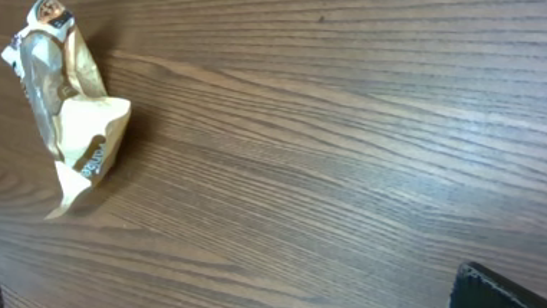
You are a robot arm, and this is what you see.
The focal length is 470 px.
Q: Relative to my fingertips, how far to the side is the brown packet located at column 81, row 117 in mm?
A: Should be 127 millimeters to the left.
Q: How far must I push the gripper forward so the fingertips line up with the brown packet located at column 81, row 117 in mm?
A: Approximately 301 millimeters.
